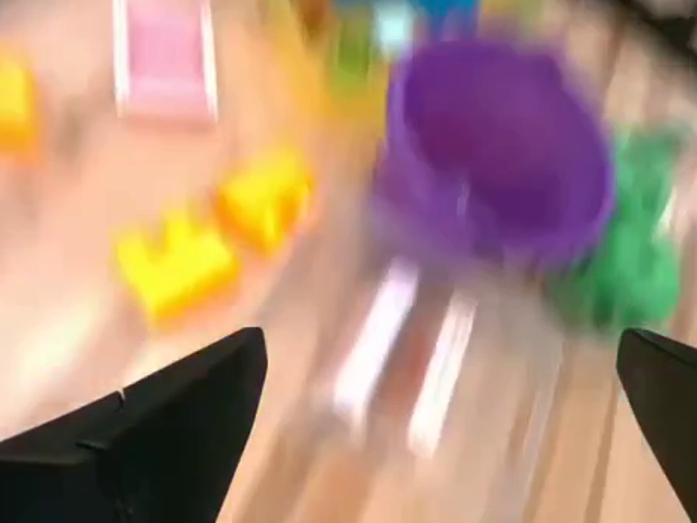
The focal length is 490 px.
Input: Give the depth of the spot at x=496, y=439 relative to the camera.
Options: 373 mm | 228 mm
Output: 373 mm
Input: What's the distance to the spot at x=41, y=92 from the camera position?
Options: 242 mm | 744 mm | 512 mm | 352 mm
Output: 352 mm
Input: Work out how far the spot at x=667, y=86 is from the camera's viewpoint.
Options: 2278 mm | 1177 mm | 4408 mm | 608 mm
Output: 608 mm
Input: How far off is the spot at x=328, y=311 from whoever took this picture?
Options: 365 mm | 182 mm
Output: 365 mm
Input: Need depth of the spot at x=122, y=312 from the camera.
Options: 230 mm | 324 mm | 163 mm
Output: 324 mm
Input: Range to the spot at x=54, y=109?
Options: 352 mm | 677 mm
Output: 352 mm
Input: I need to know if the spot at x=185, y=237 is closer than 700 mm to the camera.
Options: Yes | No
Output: Yes
